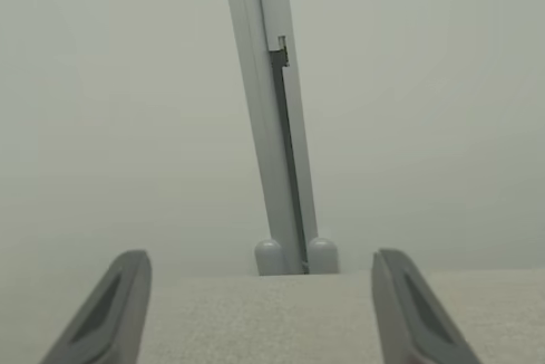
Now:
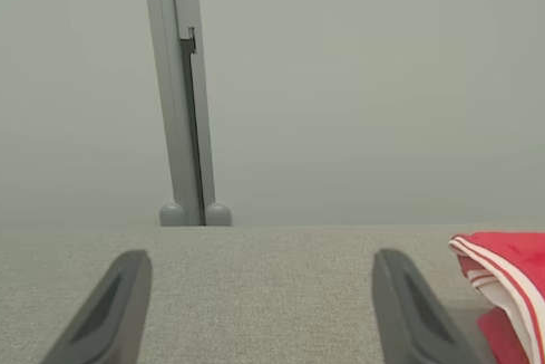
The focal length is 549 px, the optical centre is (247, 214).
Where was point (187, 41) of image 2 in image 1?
[278, 53]
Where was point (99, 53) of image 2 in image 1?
[181, 76]
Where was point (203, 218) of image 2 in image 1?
[304, 257]
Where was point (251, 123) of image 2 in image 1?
[356, 143]
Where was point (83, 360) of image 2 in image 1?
on the gripper
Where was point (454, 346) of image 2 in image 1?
on the gripper
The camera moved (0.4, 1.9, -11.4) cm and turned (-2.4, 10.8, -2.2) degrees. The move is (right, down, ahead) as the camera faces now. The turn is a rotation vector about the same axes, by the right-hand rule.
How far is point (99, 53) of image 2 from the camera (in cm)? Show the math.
Same point in image 1: (181, 76)
Lens distortion: small
Without the rotation = (181, 76) rotated by (2.4, -10.8, 2.2) degrees = (77, 40)
Parallax in x = 77 - 99 = -22 px
Pixels from centre = 77 - 247 = -170 px
Depth = (focal length * move right - pixels from centre * move ahead) / parallax = (549 * 0.4 - (-170) * (-11.4)) / (-22) = (219.6 - 1938) / (-22) = -1718.4 / (-22) = 78.1 cm
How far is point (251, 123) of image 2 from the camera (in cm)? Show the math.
Same point in image 1: (356, 143)
Lens distortion: small
Without the rotation = (356, 143) rotated by (2.4, -10.8, 2.2) degrees = (254, 123)
Parallax in x = 254 - 251 = 3 px, too small to triangulate
Depth by eye ~ 80.0 cm
